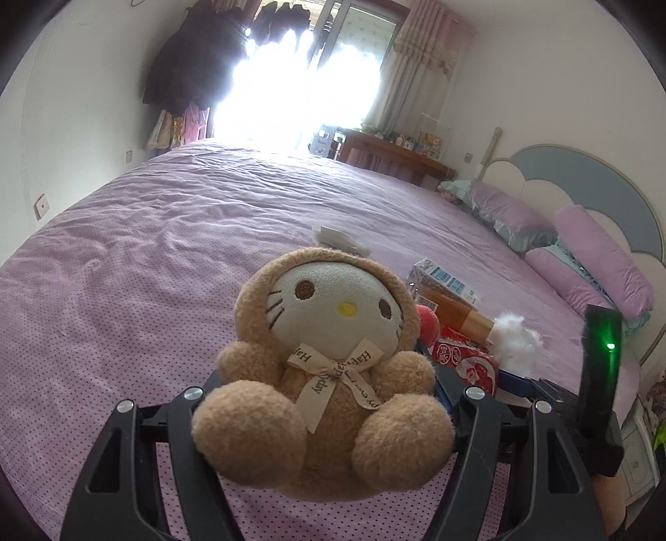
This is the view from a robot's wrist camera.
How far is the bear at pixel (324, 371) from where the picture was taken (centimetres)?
8.4 centimetres.

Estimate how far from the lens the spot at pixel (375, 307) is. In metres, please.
0.101 metres.

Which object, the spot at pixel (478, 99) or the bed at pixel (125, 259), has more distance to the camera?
The spot at pixel (478, 99).

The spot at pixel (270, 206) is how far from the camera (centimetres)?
47.0 centimetres.

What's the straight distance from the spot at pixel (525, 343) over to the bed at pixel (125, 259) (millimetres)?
470 millimetres.

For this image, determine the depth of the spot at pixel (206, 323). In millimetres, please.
200 millimetres.

